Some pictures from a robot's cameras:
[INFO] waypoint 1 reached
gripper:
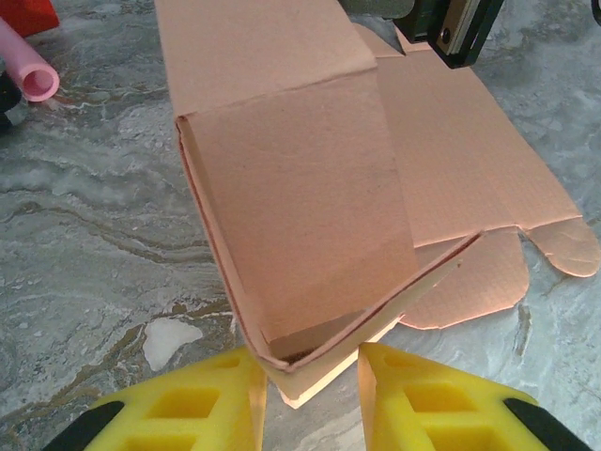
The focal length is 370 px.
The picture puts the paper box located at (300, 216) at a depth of 7 cm.
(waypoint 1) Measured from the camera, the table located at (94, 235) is 16 cm away.
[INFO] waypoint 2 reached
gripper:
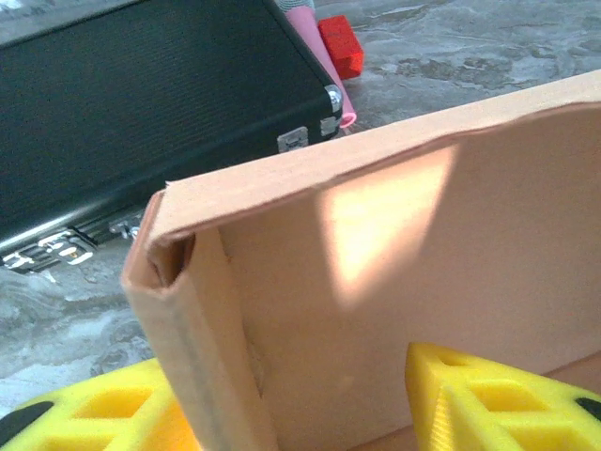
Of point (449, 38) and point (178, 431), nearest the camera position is point (178, 431).
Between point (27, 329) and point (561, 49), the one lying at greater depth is point (561, 49).
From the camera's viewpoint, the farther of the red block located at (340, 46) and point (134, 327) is the red block located at (340, 46).
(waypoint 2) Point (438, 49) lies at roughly 40 cm from the camera.
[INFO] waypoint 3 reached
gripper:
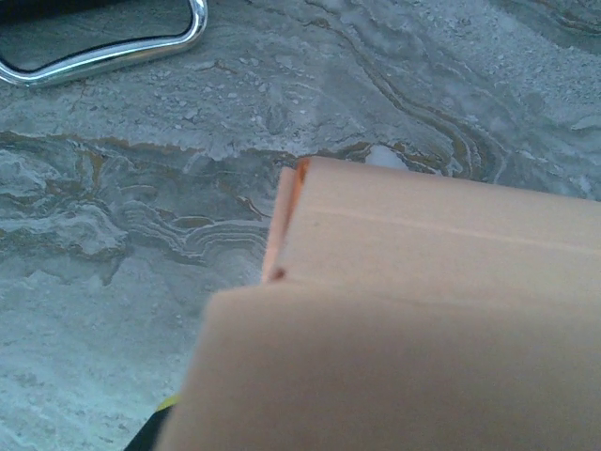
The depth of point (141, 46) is 18 cm.
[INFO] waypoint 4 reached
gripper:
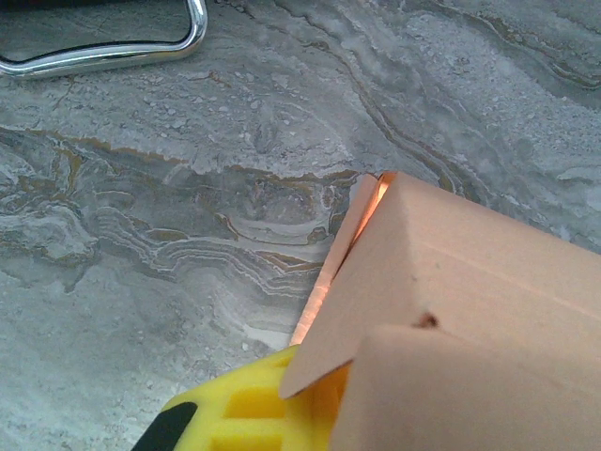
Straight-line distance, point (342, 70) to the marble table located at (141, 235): 13 cm.
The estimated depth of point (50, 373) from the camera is 13 cm.
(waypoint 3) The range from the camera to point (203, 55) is 19 cm.
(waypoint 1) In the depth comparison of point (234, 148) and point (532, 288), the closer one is point (234, 148).
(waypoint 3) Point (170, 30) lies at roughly 19 cm from the camera.
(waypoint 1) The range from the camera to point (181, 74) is 7 cm.
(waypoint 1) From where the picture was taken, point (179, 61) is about 7 cm away.
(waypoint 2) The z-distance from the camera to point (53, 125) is 29 cm.
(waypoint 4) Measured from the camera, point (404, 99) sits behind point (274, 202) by 3 cm.
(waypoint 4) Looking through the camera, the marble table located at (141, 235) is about 16 cm away.
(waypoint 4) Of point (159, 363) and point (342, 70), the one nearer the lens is point (159, 363).
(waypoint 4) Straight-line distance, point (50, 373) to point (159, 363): 4 cm.
